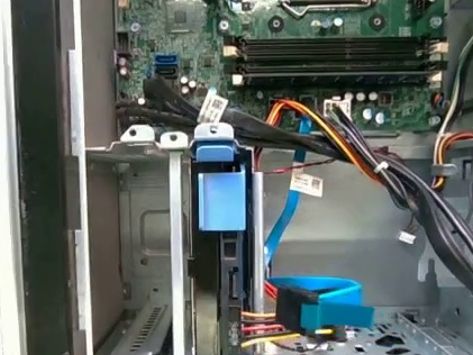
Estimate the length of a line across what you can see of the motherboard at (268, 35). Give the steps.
Actual size ~ 24.0 cm
Endpoints: (117, 35), (443, 35)
Size in the image = 443 - 117 = 326 px
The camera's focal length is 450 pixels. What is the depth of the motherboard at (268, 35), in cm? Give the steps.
Distance = focal length * actual size / size in the image = 450 * 24.0 / 326 = 33.1 cm
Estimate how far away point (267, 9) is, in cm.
32.9
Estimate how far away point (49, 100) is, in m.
0.18
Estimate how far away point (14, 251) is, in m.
0.37
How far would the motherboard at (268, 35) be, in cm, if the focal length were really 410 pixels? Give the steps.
Distance = focal length * actual size / size in the image = 410 * 24.0 / 326 = 30.2 cm
